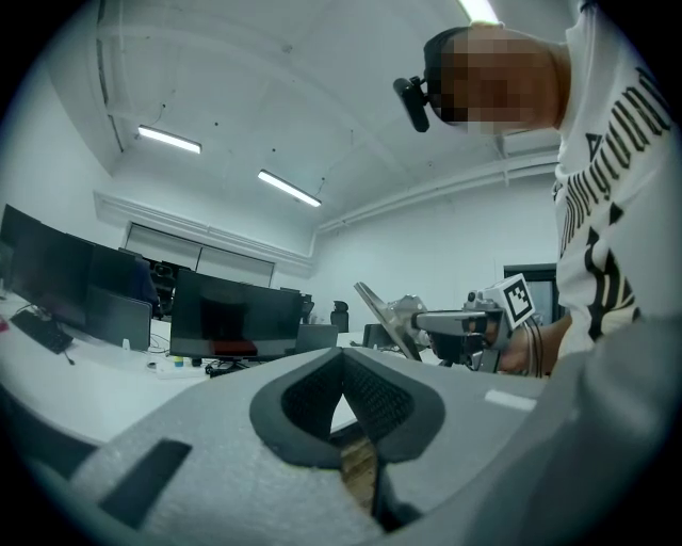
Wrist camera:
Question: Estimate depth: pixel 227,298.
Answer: About 0.62m.

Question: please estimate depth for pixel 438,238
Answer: Somewhere near 2.23m.

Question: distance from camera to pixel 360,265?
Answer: 3.31m, roughly.

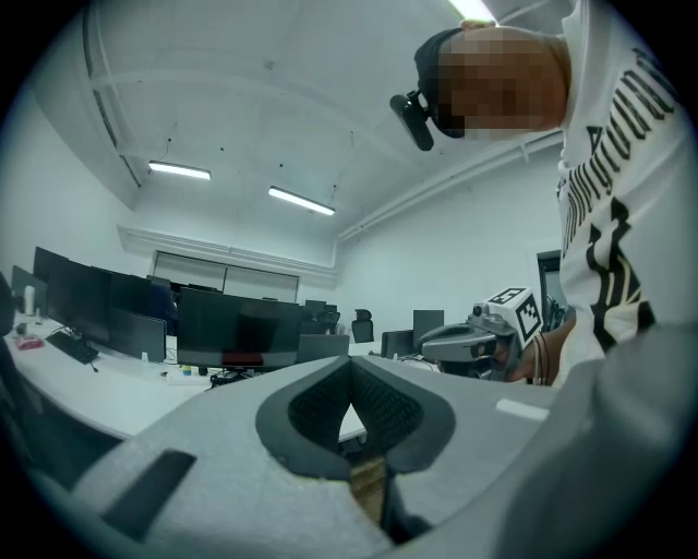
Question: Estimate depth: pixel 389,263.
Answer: About 3.07m.

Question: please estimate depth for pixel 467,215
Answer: Somewhere near 1.92m.

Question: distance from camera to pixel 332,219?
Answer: 4.24m, roughly.

